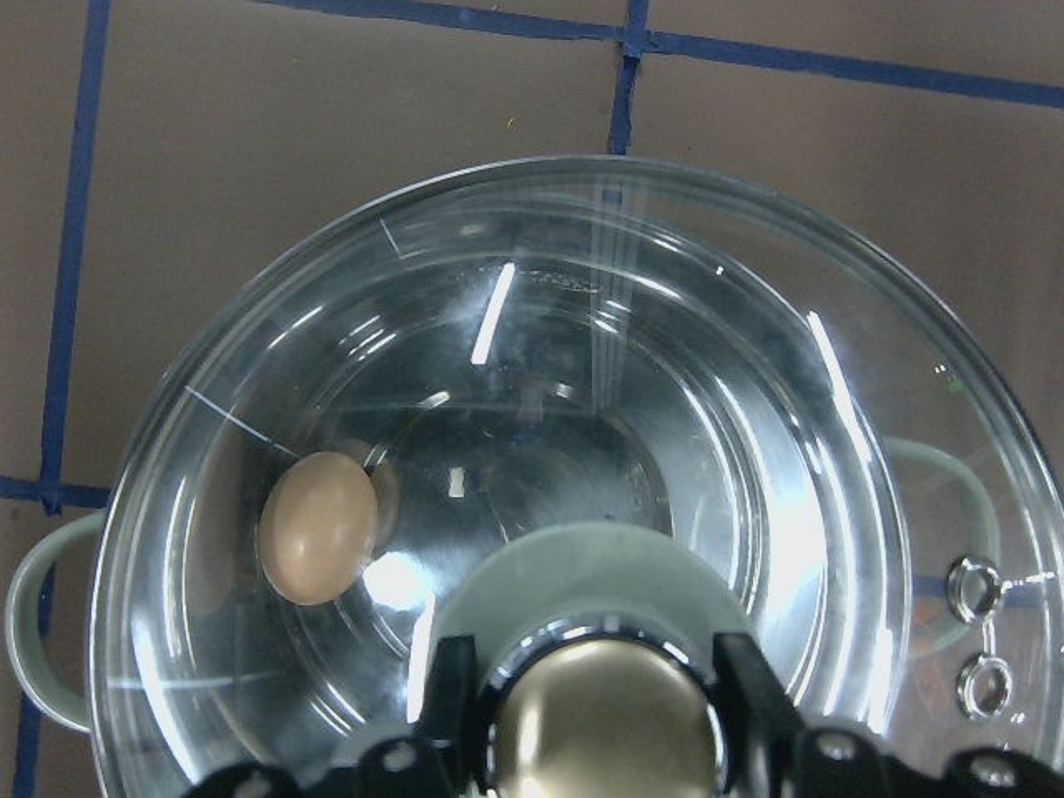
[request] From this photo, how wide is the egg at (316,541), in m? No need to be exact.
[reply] ~0.04 m
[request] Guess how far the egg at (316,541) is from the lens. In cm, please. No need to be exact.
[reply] ~28 cm
